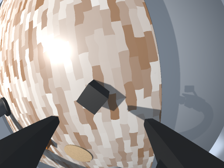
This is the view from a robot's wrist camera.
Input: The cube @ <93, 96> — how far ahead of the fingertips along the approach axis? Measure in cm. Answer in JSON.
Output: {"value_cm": 6.2}
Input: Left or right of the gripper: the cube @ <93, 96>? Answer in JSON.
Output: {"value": "left"}
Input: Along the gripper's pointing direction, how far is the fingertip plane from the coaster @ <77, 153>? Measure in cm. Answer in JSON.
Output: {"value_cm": 10.0}
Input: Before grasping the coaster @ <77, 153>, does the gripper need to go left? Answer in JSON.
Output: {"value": true}
